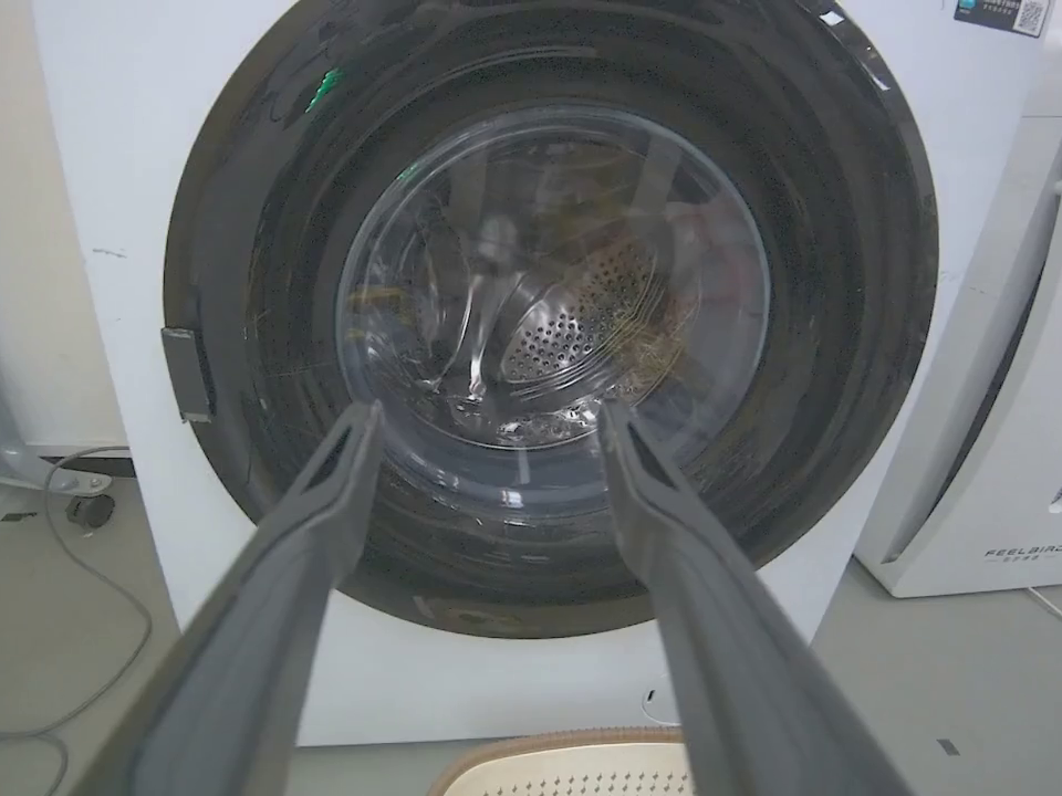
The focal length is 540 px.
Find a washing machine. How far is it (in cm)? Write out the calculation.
Pixel: (488, 213)
Edges: (112, 372), (923, 372)
Size in pixels = 923 − 112 = 811 px
Actual size ≈ 55.0 cm
Distance from the camera = focal length × actual size ÷ size in pixels = 540 × 55.0 ÷ 811 = 36.6 cm
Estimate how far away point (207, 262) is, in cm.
31.1
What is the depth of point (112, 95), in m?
0.297
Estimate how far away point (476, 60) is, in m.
0.280
